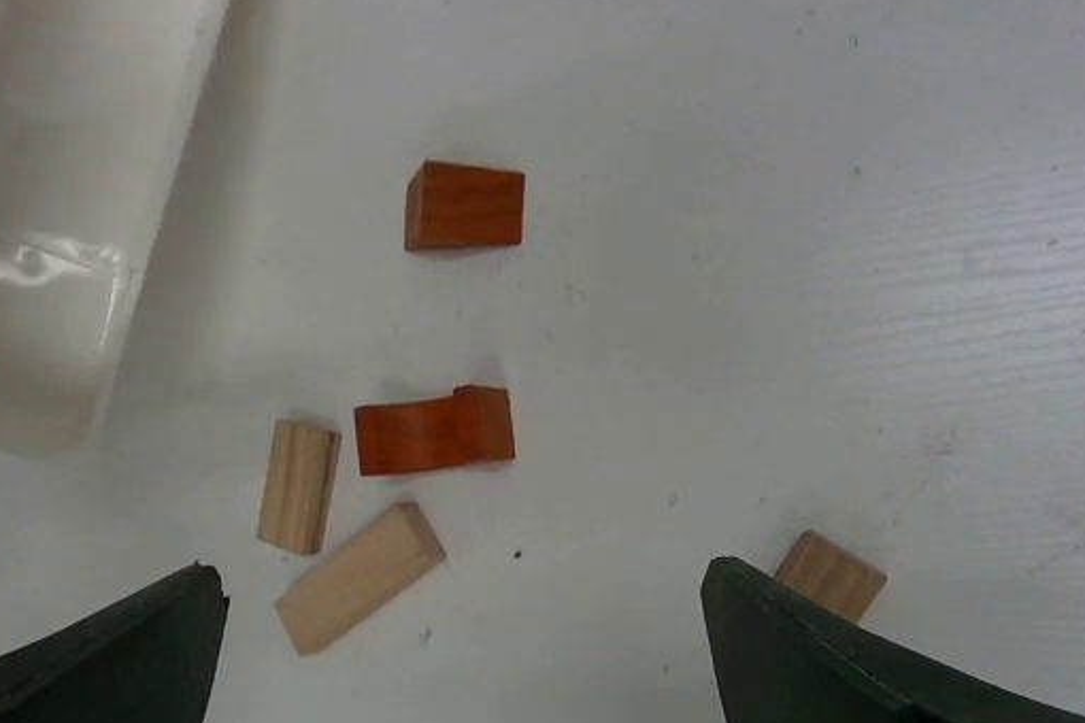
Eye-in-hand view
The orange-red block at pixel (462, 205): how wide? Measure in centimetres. 3.3 centimetres.
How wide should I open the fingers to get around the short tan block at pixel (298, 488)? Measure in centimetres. 3.1 centimetres.
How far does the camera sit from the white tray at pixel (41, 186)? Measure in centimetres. 37.6 centimetres.
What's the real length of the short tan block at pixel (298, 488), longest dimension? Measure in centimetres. 6.1 centimetres.
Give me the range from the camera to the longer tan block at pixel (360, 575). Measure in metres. 0.376 metres.
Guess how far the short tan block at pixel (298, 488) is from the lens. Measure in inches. 15.2 inches.
